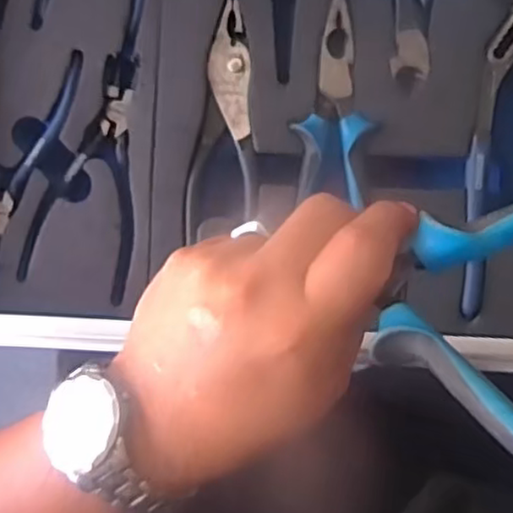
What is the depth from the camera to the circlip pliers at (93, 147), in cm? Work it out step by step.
Opposite edges: (112, 78), (118, 305)
True span across the view ≈ 15.9 cm
Span in the image = √((118 - 112)² + (305 - 78)²) = 227 px
Focal length ≈ 670 px
Depth = focal length × true span / span in the image = 670 × 15.9 / 227 = 46.9 cm
